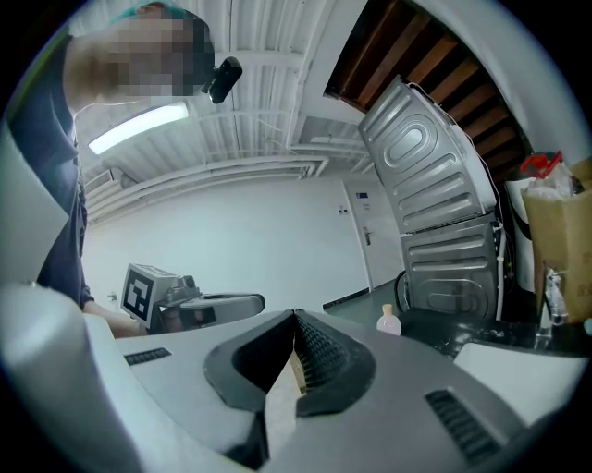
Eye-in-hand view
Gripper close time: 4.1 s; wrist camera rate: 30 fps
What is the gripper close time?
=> The gripper close time is 4.1 s.
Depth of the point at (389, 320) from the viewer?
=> About 0.36 meters
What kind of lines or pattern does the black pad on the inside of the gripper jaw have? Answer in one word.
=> Ridged
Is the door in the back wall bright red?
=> No, it's white.
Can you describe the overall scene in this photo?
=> A wide, round fisheye view shows a gripper's dark jaws in front, with a person whose face is blurred standing at the left. Behind are a white wall, a door and a white ceiling with pipes and a long light. On the right are large pressed metal panels, a brown bag or box and a dark surface with a small bottle near its edge.
